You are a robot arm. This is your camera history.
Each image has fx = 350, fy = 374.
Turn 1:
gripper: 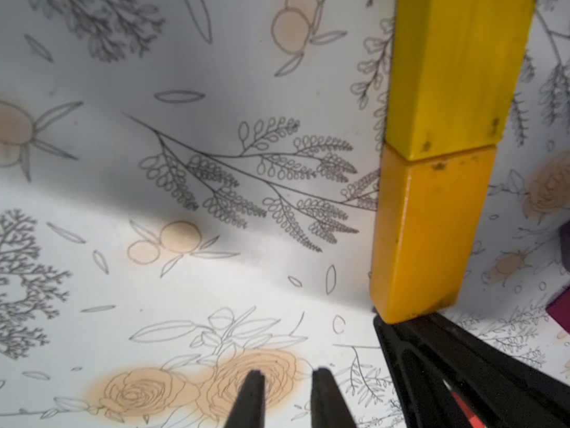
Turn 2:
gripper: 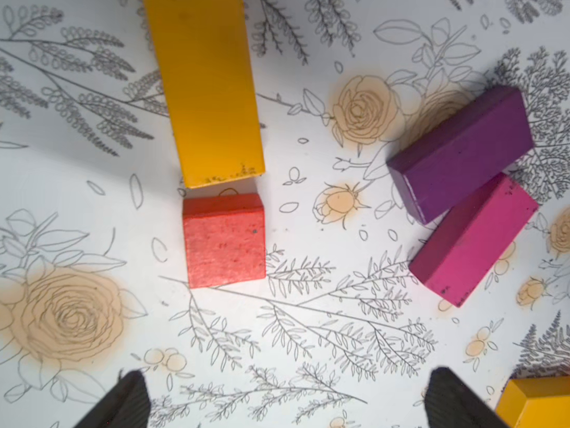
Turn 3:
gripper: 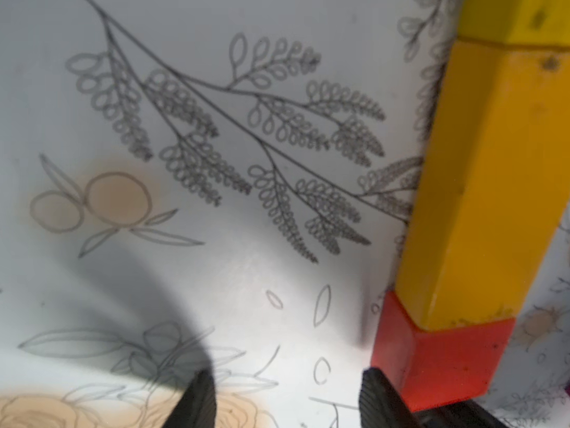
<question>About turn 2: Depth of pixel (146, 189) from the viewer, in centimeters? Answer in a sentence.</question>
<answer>The depth is 13.3 cm.</answer>
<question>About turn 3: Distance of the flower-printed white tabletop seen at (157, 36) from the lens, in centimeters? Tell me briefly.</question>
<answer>5.5 cm or so.</answer>
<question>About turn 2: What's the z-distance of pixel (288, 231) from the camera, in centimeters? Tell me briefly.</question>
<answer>Around 15.5 cm.</answer>
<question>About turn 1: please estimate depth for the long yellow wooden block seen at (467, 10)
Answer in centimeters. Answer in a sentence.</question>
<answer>It's roughly 7.4 cm from the lens.</answer>
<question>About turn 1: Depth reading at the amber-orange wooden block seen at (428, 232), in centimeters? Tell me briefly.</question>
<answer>Roughly 10.9 cm.</answer>
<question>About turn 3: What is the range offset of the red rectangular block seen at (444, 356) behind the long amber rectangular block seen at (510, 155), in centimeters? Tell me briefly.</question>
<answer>By about 2.7 cm.</answer>
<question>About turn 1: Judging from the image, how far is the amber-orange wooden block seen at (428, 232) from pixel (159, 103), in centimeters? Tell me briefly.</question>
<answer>approx 8.3 cm</answer>
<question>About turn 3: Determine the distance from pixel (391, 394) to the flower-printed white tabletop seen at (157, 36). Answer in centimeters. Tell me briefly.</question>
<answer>Looks like 8.6 cm.</answer>
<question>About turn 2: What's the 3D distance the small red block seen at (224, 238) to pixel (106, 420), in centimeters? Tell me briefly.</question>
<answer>Roughly 6.5 cm.</answer>
